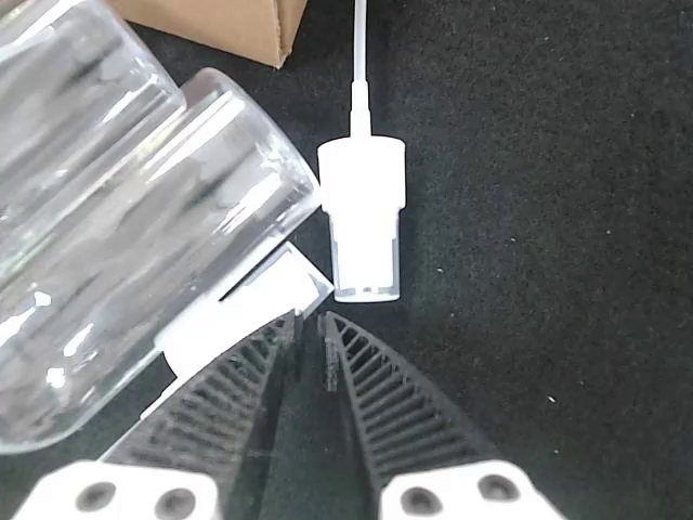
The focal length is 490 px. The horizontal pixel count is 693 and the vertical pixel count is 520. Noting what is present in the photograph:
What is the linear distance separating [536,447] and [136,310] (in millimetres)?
116

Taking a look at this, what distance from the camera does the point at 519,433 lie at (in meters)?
0.138

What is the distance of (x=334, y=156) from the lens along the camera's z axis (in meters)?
0.128

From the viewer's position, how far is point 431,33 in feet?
0.486

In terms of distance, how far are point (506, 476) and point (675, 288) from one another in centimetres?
9.8

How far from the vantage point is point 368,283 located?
13.1 cm

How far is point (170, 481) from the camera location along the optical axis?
76 mm

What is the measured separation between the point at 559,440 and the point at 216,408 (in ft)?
0.321

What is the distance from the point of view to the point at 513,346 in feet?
0.461

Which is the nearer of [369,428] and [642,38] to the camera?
[369,428]

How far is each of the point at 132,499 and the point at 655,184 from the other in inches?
6.07

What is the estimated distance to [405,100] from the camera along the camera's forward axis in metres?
0.146

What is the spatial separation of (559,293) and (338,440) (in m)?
0.076

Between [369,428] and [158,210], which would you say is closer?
[369,428]

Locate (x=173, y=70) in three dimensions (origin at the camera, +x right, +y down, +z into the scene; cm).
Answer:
(-4.9, -5.4, 14.6)

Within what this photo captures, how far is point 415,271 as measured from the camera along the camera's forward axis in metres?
0.142

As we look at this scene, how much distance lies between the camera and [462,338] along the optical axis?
0.140 m

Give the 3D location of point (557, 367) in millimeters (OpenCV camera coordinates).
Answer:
(62, 32, 140)

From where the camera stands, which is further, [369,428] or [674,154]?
[674,154]

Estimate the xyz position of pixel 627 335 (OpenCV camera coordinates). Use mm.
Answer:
(82, 23, 141)
